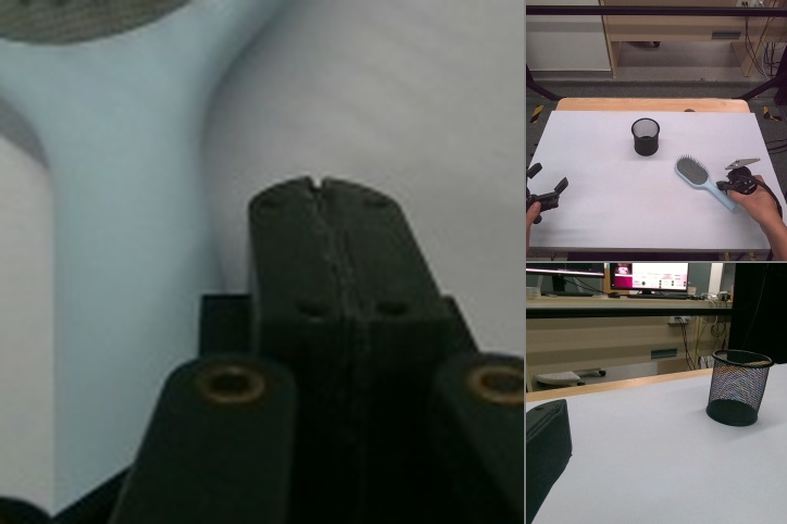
* **distance camera to the spot at pixel (491, 143):** 4.9 in
* **the spot at pixel (97, 59) vs the spot at pixel (434, 395) closest:** the spot at pixel (434, 395)
* **the spot at pixel (136, 21) depth:** 4.1 in
* **closer to camera (the spot at pixel (308, 185) vs the spot at pixel (150, 437)):** the spot at pixel (150, 437)
* **the spot at pixel (491, 143) distance from the spot at pixel (308, 185):** 1.5 in
* **the spot at pixel (86, 40) depth (from camera):** 4.1 in
